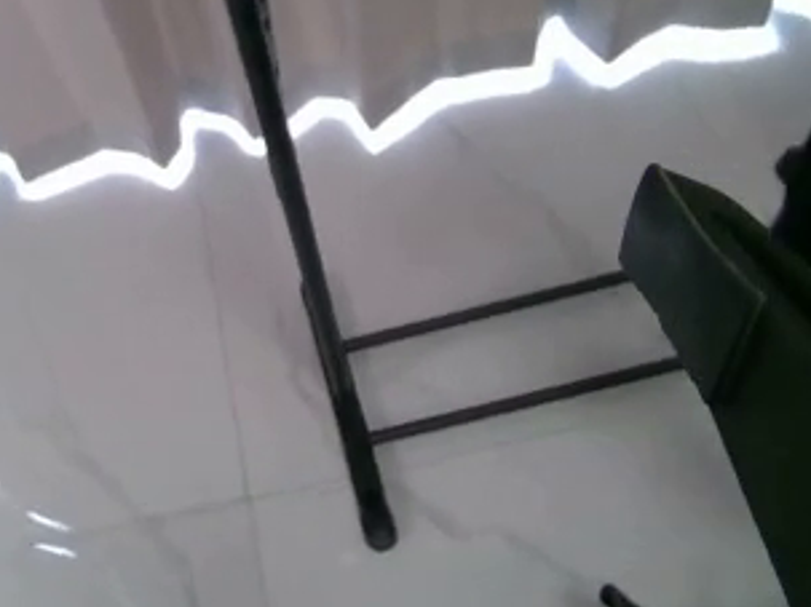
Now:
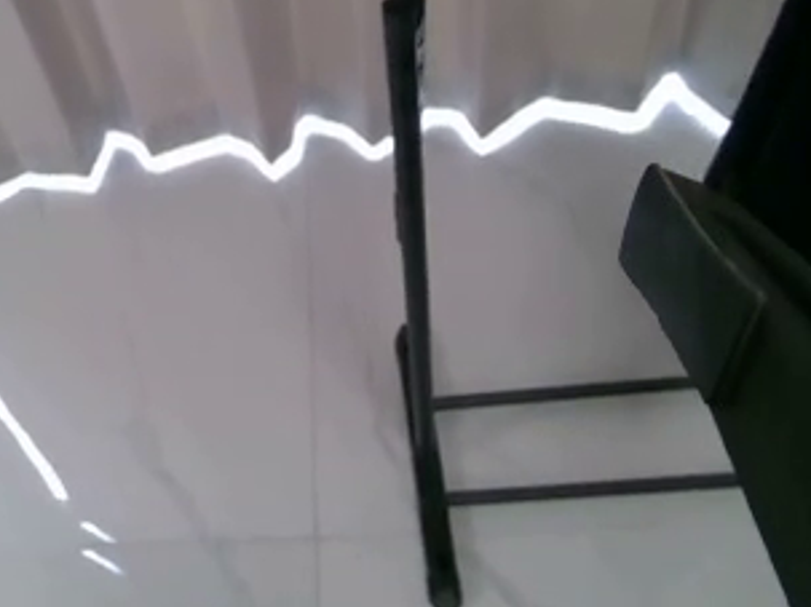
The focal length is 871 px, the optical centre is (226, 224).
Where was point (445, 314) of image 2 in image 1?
[346, 270]
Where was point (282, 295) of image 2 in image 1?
[181, 277]
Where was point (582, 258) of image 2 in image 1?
[471, 192]
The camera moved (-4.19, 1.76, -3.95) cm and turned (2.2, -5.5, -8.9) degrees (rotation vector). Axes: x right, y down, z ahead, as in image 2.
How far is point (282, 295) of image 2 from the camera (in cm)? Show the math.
Same point in image 1: (181, 277)
Lens distortion: small
With the camera's turn undone = (181, 277) rotated by (-2.2, 5.5, 8.9) degrees = (254, 309)
Shift in x = 254 − 282 = -28 px
Pixels from centre = 254 − 226 = 28 px
Depth = (focal length × move right − pixels from centre × move ahead) / shift = (871 × (-4.19) − 28 × (-3.95)) / (-28) = (-3649.49 − (-110.6)) / (-28) = -3538.89 / (-28) = 126.4 cm
